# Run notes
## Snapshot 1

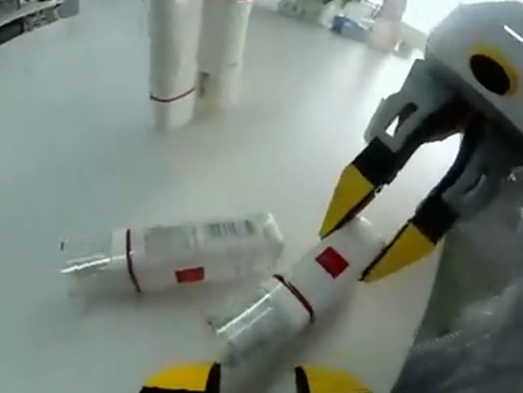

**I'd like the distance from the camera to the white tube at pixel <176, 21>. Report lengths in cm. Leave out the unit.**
17.4

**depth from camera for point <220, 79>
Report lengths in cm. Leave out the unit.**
25.2

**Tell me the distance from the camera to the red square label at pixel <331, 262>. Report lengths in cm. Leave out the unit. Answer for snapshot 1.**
13.9

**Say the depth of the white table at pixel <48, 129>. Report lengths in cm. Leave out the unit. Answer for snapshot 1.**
22.4

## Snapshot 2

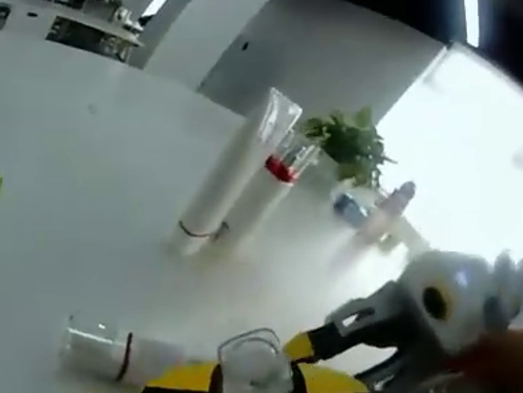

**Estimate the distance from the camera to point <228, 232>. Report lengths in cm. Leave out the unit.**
31.2

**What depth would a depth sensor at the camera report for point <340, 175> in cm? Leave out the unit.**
104.4

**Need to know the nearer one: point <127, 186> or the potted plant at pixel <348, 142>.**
point <127, 186>

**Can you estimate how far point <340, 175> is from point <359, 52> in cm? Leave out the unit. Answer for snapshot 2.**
199.6

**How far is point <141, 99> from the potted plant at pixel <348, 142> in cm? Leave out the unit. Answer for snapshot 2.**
74.2

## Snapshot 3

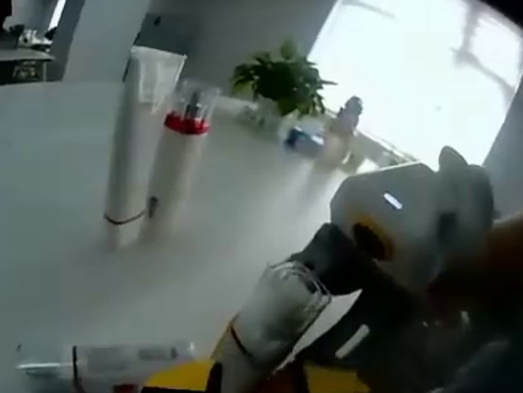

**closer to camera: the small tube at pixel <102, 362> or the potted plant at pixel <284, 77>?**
small tube

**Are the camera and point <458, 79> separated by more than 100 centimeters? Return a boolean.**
true

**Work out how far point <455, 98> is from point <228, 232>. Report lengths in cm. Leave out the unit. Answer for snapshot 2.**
257.0

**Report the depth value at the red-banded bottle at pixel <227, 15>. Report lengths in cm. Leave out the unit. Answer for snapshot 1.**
20.5

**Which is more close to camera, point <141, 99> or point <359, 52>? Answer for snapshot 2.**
point <141, 99>

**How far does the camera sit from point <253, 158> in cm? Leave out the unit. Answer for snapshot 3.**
67.7

